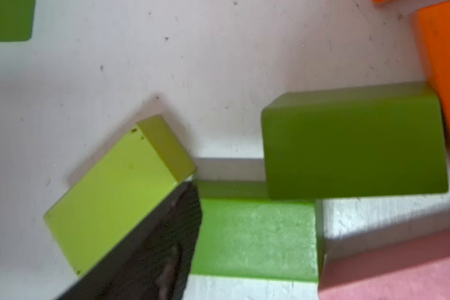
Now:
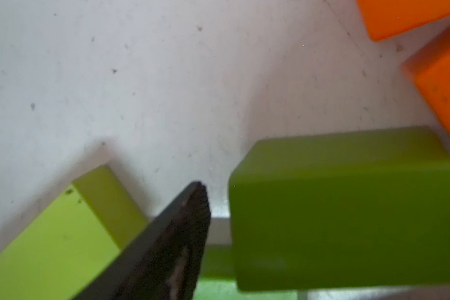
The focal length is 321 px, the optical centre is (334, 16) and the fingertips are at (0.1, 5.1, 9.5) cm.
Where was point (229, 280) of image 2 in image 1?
[260, 201]
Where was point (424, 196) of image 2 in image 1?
[415, 124]
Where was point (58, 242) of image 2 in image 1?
[125, 171]
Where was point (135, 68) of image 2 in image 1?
[183, 36]
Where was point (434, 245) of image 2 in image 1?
[421, 164]
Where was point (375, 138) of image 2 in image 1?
[379, 90]
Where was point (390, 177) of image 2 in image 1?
[388, 110]
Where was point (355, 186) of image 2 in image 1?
[361, 118]
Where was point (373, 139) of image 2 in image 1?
[377, 90]
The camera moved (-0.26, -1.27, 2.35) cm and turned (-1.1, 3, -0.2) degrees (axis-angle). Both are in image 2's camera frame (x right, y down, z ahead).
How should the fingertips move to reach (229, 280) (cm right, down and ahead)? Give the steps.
In image 1: (260, 201)
Lens distortion: small
Corrected for the turn = (260, 201) rotated by (1.1, -3, 0.2) degrees = (242, 195)
Parallax in y = 195 - 280 = -85 px
Pixels from centre = 195 - 16 = 179 px
Depth = (focal length × move down - pixels from centre × move ahead) / parallax = (321 × (-1.27) - 179 × 2.35) / (-85) = (-407.67 - 420.65) / (-85) = -828.32 / (-85) = 9.7 cm
Right of the camera ≈ -3.2 cm
Down from the camera ≈ 7.5 cm
Offset = (right, down, depth) - fingertips = (-3.2, 7.5, 9.7) - (0.1, 5.1, 9.5) = (-3.3, 2.4, 0.2) cm
Would closing now pinch that exact spot? no
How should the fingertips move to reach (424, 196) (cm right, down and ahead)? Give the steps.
In image 1: (415, 124)
Lens distortion: small
Corrected for the turn = (415, 124) rotated by (1.1, -3, 0.2) degrees = (397, 116)
Parallax in y = 116 - 196 = -80 px
Pixels from centre = 116 - 16 = 100 px
Depth = (focal length × move down - pixels from centre × move ahead) / parallax = (321 × (-1.27) - 100 × 2.35) / (-80) = (-407.67 - 235) / (-80) = -642.67 / (-80) = 8.0 cm
Right of the camera ≈ 2.3 cm
Down from the camera ≈ 4.2 cm
Offset = (right, down, depth) - fingertips = (2.3, 4.2, 8.0) - (0.1, 5.1, 9.5) = (2.2, -0.9, -1.5) cm
Would closing now pinch that exact spot? maybe
